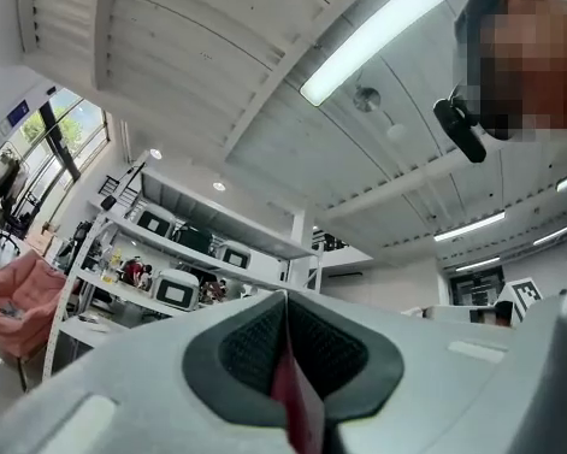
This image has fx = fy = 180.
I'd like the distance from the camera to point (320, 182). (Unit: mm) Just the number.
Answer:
2605
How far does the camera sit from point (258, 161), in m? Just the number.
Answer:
2.441
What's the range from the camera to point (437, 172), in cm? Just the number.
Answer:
173.4
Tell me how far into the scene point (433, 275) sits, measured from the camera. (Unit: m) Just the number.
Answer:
3.953
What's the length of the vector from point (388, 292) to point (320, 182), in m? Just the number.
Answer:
4.081
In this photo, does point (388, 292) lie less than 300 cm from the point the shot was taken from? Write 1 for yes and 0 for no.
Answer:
0
